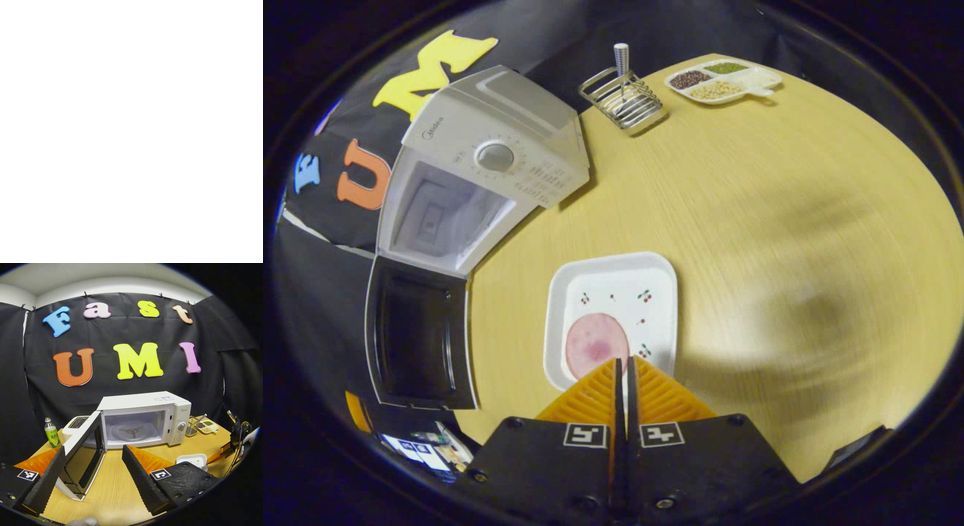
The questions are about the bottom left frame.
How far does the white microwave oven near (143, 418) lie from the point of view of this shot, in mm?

645

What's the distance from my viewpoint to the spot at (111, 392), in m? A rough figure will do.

0.77

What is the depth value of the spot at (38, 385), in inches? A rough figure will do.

24

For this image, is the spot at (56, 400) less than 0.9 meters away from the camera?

Yes

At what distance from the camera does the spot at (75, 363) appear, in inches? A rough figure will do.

27

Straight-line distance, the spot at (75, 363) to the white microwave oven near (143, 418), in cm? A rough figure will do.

59

